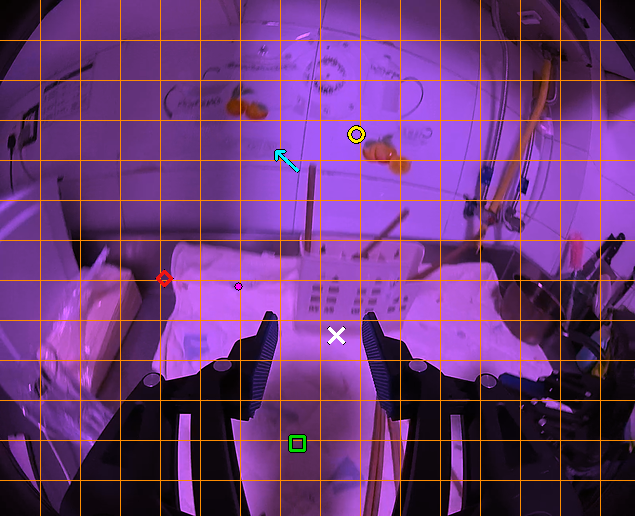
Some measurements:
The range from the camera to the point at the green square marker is 9 inches.
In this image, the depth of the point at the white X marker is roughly 15 inches.
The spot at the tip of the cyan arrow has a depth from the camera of 14 inches.
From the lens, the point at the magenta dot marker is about 16 inches away.
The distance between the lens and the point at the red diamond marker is 15 inches.
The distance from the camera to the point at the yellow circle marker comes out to 14 inches.
